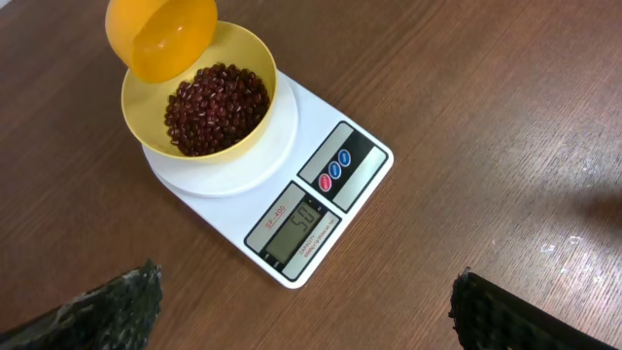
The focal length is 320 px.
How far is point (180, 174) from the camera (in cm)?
26.9
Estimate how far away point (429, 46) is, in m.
0.34
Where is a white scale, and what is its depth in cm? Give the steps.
Location: (279, 198)
Edges: (214, 226), (316, 96)
Size in pixels = √((316 − 214)² + (226 − 96)²) = 165 px
Physical size ≈ 15.0 cm
Distance = focal length × physical size ÷ size in pixels = 320 × 15.0 ÷ 165 = 29.1 cm
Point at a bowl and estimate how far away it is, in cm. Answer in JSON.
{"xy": [236, 48], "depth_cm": 26.6}
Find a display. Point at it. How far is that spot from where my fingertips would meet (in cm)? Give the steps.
Where the fingertips would meet: pixel (308, 287), depth ≈ 9.5 cm
Display: pixel (298, 225), depth ≈ 27.2 cm
Ahead = object depth − fingertip depth = 27.2 − 9.5 = 17.7 cm
Right of the fingertips ≈ -1.0 cm
Down from the fingertips ≈ 0.9 cm
Total distance = √(ahead² + right² + down²) = √(17.7² + (-1.0)² + 0.9²) = 17.8 cm
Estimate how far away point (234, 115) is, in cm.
26.6
